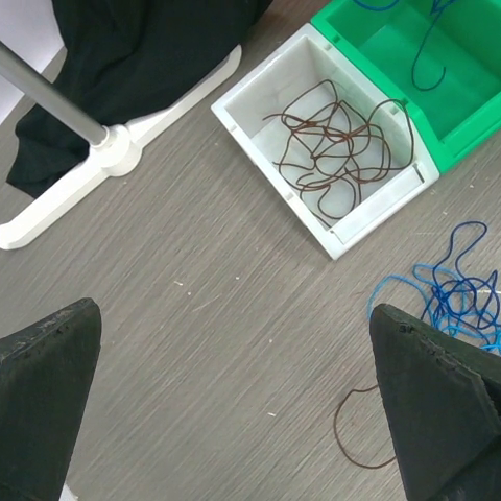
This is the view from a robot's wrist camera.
**What's the forward offset of the white bin near (x=307, y=62) from the fingertips along the tool axis? Round it.**
34 centimetres.

**What's the forward offset of the green box near (x=485, y=44) from the fingertips along the tool axis? Round it.**
32 centimetres.

**Relative to my gripper, is the green box near (x=485, y=44) on the left or the right?**
Right.

**Which way should I jog the tool to line it up with the white bin near (x=307, y=62), left or right?**
Right.

